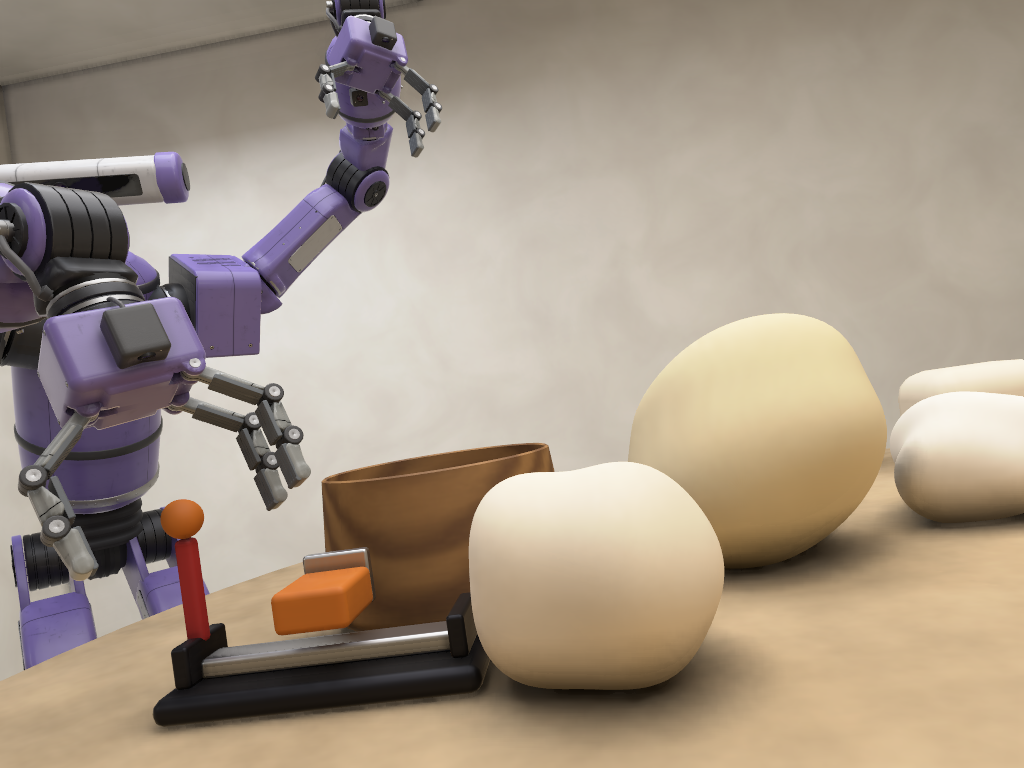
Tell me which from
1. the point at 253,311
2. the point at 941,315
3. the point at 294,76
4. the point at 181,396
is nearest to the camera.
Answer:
the point at 181,396

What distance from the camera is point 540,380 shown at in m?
2.901

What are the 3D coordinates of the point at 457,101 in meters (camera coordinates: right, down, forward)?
(-0.227, -1.179, 2.942)

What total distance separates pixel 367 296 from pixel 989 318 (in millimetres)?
2478

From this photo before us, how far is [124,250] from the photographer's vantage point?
0.536 meters

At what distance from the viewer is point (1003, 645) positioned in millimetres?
400

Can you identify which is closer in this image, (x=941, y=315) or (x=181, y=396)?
(x=181, y=396)

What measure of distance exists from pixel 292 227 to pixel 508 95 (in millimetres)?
1902

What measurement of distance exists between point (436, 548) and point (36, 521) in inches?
122.48

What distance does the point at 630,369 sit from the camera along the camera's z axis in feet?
9.405

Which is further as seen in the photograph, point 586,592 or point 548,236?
point 548,236

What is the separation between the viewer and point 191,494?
9.967 ft

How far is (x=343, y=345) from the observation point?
2980 mm

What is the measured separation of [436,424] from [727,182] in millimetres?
1538

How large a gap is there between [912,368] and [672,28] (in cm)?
166.2

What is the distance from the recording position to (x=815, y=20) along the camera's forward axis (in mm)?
2809

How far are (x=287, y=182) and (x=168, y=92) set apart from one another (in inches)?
26.49

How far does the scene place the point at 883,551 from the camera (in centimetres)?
61.5

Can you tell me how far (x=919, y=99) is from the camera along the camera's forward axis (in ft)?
9.086

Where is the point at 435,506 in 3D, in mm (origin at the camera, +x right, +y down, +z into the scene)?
(-62, 100, 575)

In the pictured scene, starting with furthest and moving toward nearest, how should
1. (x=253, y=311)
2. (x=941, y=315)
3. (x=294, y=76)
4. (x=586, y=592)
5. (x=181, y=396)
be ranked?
(x=294, y=76) → (x=941, y=315) → (x=253, y=311) → (x=181, y=396) → (x=586, y=592)

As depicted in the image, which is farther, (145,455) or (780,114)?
(780,114)

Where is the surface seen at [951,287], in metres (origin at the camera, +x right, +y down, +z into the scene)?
(1.716, -0.377, 2.753)
